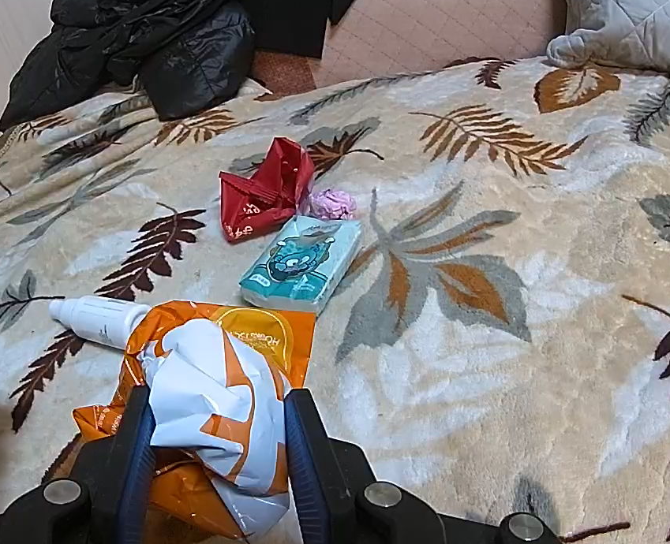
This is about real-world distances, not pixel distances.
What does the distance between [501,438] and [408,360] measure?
65 millimetres

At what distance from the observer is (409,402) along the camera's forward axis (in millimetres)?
219

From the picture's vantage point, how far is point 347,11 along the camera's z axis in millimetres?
606

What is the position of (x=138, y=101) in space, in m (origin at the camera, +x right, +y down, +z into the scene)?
(-0.275, -0.252, 0.631)

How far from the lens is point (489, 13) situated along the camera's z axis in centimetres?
59.8

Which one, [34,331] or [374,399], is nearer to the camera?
[374,399]

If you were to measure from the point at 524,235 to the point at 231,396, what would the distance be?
0.247 metres

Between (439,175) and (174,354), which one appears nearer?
(174,354)

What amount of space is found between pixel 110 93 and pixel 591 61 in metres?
0.690

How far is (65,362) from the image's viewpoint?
0.900 ft

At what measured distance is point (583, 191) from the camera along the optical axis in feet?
1.069

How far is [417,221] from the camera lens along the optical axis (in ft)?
1.094

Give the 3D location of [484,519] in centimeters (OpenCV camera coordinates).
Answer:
(6.3, 9.4, 16.6)

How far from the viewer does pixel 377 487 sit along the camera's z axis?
0.083 m

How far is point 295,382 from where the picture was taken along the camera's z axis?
0.137 metres

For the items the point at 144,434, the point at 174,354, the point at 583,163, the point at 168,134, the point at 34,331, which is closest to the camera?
the point at 144,434

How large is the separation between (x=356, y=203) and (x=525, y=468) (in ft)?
0.762

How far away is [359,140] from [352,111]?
90 millimetres

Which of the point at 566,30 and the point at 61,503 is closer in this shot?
the point at 61,503

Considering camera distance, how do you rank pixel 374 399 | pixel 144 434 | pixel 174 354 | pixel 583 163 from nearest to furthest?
pixel 144 434 < pixel 174 354 < pixel 374 399 < pixel 583 163

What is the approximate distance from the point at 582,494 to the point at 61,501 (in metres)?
0.185

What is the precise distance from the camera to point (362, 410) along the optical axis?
0.720ft

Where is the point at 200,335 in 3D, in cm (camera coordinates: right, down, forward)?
(-3.5, 1.7, 12.3)
